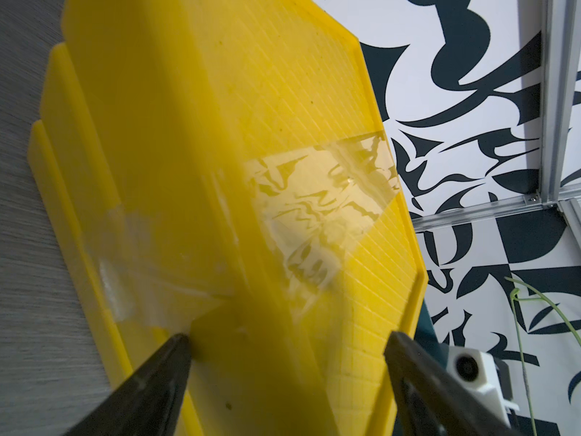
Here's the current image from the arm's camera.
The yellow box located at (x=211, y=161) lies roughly 72 millimeters from the fingertips.
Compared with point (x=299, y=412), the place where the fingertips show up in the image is higher.
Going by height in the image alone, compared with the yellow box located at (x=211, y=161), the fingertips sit lower.
